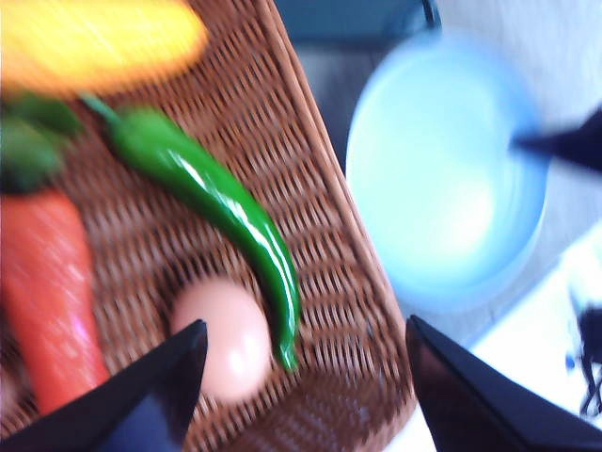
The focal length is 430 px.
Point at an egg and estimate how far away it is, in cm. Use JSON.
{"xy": [239, 352], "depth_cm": 20.3}
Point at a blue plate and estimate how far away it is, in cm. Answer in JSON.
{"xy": [450, 200], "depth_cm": 38.9}
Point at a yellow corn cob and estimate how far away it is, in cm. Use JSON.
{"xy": [66, 47], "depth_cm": 18.0}
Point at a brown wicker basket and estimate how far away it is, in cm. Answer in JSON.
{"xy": [243, 101], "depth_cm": 25.0}
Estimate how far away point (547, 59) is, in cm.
57.7
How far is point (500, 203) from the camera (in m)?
0.426
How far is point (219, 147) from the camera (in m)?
0.259
